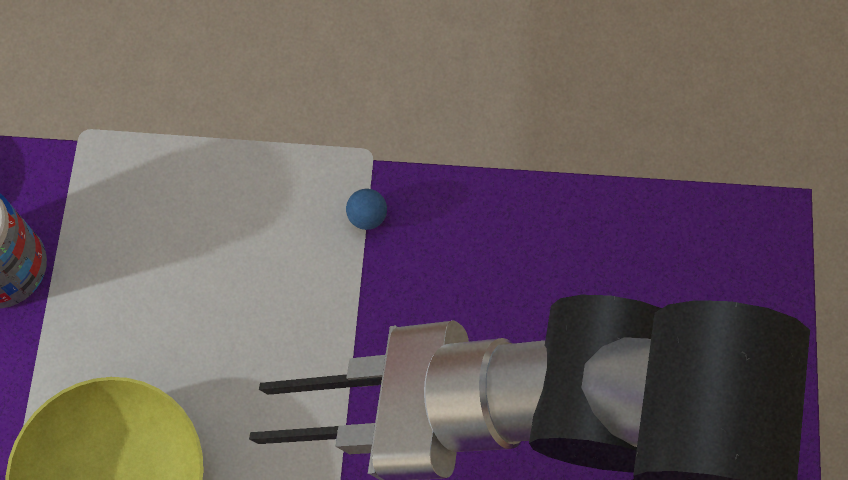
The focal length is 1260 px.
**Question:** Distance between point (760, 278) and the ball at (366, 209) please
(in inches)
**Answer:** 15.2 in.

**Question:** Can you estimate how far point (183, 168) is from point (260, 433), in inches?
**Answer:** 15.8 in.

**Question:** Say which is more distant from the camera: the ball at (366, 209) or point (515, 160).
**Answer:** Point (515, 160).

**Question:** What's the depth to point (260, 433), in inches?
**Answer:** 37.3 in.

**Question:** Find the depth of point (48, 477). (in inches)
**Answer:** 45.0 in.

